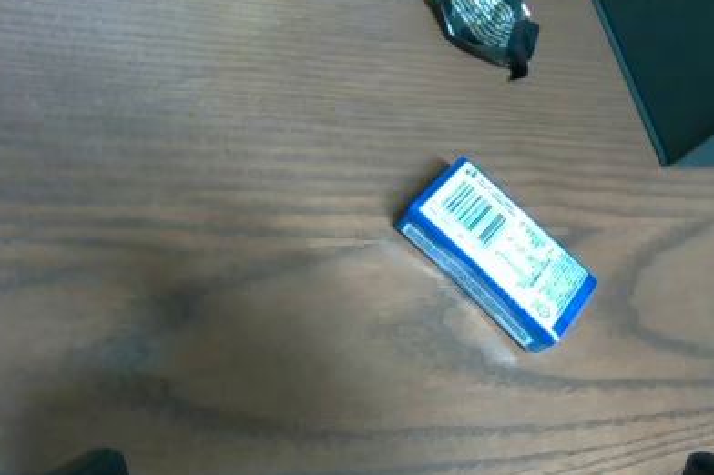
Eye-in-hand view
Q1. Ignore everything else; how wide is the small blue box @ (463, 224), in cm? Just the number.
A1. 3.8

